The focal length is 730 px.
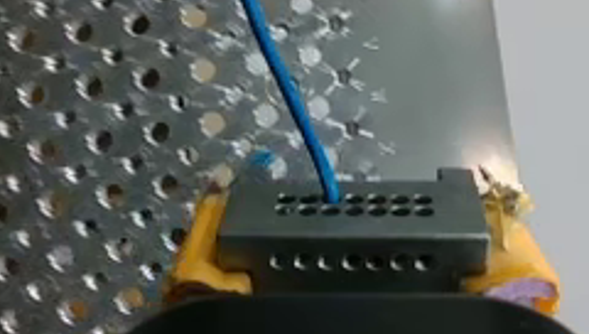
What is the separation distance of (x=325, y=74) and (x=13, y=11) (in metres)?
0.112

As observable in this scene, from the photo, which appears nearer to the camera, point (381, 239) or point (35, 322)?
point (381, 239)

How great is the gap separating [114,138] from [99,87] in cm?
1.9

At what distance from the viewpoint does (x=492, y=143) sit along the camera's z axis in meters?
0.276

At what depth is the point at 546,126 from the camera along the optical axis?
0.281 m

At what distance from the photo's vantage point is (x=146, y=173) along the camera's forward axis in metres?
0.272

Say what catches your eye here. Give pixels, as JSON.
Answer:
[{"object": "blue cable", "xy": [263, 30]}, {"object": "dark grey connector", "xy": [349, 232]}]

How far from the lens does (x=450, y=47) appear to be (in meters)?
0.275

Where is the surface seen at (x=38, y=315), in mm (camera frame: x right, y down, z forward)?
(-92, 53, 273)

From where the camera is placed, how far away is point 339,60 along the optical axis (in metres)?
0.273

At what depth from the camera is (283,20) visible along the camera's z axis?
27.2 centimetres

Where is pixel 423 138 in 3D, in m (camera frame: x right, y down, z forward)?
(0.049, -0.011, 0.275)

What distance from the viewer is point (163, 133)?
0.274 metres

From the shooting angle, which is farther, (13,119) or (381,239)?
(13,119)

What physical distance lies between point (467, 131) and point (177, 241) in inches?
4.59

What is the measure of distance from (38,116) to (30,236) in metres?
0.043

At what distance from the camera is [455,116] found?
0.276 metres
